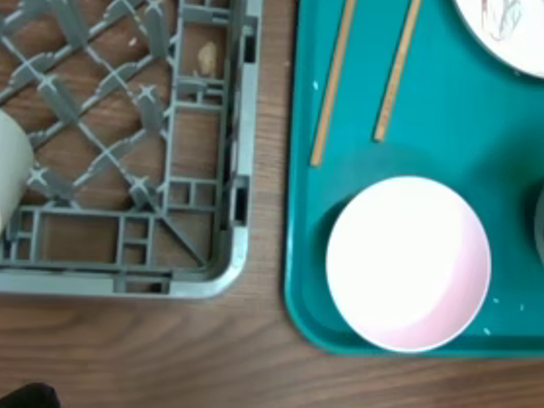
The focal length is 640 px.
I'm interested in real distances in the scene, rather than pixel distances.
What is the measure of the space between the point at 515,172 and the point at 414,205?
0.112m

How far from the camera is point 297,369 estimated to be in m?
0.463

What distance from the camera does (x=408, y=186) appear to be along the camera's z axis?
437mm

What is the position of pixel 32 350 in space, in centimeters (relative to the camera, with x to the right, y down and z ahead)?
(-15.4, 9.6, 44.4)

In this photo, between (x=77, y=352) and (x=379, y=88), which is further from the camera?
(x=379, y=88)

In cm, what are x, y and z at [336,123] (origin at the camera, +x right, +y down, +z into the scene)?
(5.0, -6.1, 48.0)

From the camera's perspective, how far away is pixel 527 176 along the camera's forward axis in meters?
0.496

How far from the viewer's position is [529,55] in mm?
499

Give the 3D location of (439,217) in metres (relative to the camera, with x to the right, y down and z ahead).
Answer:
(0.121, 0.010, 0.445)

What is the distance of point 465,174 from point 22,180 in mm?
312

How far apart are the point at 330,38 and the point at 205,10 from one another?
95mm

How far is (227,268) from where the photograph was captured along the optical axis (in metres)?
0.363

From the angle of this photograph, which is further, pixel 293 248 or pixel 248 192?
pixel 293 248

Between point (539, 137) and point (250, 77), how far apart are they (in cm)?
26.7

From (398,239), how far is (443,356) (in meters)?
0.103

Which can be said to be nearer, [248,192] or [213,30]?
[248,192]

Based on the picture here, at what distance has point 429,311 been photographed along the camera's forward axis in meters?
0.445

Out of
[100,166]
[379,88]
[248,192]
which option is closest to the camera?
[248,192]

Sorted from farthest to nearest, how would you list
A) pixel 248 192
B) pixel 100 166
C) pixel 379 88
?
pixel 379 88 > pixel 100 166 > pixel 248 192

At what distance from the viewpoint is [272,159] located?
0.475 meters

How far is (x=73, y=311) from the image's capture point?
1.474 feet

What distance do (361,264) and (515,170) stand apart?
0.523 feet

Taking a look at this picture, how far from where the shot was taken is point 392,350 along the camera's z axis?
0.423 metres
